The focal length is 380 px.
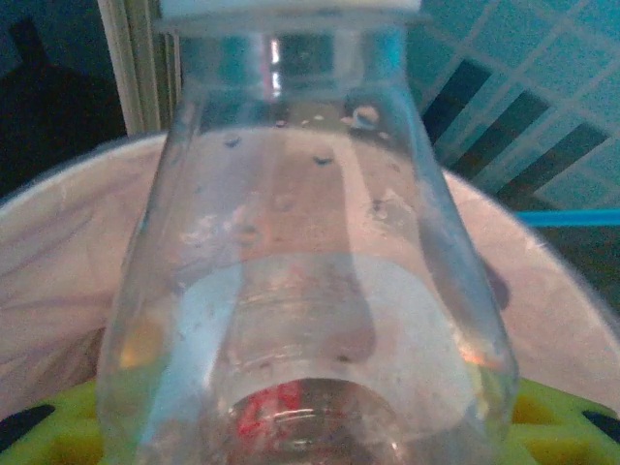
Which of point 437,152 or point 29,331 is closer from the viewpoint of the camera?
point 29,331

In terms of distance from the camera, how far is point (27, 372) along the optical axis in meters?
0.16

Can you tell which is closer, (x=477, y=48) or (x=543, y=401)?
(x=543, y=401)

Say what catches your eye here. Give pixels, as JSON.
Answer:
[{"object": "white label", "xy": [310, 292]}]

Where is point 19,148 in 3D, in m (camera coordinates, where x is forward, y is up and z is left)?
(0.244, 0.055, 0.190)

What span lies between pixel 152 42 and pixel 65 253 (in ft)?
0.68

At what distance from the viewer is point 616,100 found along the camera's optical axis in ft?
0.72

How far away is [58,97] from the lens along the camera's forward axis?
256mm

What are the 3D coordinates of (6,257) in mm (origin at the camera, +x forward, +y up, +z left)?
(123, -8, 101)

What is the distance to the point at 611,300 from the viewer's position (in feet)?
1.15

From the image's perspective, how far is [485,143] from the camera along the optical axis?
0.900 ft

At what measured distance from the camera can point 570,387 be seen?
164mm

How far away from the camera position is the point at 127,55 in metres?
0.29

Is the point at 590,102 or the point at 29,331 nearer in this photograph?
the point at 29,331

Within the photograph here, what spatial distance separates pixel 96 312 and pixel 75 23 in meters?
0.19

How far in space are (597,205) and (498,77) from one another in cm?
13.2

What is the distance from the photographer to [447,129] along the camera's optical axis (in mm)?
277

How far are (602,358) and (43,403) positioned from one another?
0.632 feet
